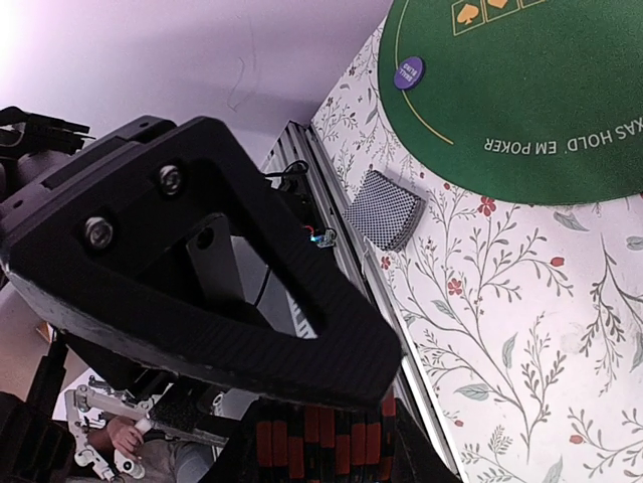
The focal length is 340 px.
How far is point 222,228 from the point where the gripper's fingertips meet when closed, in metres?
0.07

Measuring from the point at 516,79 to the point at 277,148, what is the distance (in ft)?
1.55

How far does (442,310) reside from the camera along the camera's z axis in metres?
0.29

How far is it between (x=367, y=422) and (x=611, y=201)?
23.6cm

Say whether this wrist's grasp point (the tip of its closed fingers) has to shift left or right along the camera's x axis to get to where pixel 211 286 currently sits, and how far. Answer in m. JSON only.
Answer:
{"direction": "left", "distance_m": 0.042}

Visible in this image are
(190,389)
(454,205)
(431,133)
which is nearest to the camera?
(190,389)

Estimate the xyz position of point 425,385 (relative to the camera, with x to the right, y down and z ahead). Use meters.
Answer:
(0.094, 0.135, 0.288)

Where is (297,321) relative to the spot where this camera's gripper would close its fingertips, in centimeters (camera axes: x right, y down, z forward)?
(-3.7, 6.2, 37.9)

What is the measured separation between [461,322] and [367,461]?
23.9 cm

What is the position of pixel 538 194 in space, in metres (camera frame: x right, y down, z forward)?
(0.170, -0.035, 0.233)

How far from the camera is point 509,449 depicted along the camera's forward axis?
0.20 metres

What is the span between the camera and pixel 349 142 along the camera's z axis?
0.46 metres

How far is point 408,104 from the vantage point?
371 mm

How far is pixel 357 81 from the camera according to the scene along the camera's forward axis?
0.47 m

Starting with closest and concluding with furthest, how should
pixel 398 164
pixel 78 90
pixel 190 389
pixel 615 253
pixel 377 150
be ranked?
pixel 190 389
pixel 615 253
pixel 398 164
pixel 377 150
pixel 78 90

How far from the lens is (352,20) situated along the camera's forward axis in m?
0.49

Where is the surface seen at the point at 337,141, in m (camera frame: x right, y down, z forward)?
(0.020, -0.142, 0.484)

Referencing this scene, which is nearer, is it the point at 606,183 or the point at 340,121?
the point at 606,183

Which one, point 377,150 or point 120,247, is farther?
point 377,150

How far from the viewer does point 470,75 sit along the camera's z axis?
30.3cm

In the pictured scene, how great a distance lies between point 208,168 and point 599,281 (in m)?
0.25

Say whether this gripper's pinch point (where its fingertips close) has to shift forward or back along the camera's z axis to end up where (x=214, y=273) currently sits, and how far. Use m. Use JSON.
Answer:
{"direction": "forward", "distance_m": 0.025}

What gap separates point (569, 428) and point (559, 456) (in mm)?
23

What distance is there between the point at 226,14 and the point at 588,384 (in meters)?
0.62

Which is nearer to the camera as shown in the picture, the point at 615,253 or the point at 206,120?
the point at 206,120

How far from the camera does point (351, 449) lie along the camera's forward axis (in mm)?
67

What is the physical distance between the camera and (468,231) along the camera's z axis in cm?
28.5
